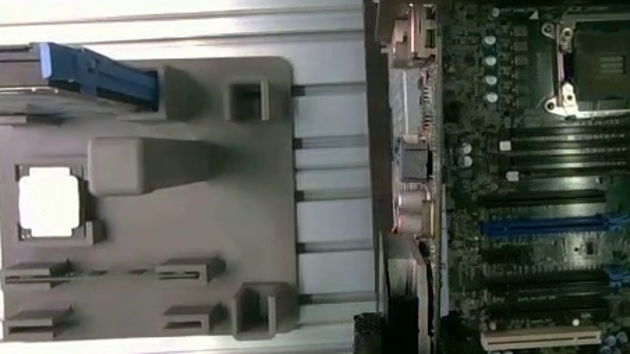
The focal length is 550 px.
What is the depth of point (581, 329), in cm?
39.8
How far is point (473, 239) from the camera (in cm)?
40.4
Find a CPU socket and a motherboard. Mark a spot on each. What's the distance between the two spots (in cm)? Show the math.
CPU socket: at (611, 53), depth ~ 40.0 cm
Motherboard: at (616, 85), depth ~ 40.1 cm
Offset in the image plane ~ 2.4 cm
Depth offset = 40.1 - 40.0 = 0.1 cm
Total distance = sqrt(offset in the image plane**2 + depth offset**2) = sqrt(2.4**2 + 0.1**2) = 2.4 cm
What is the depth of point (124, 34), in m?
0.412
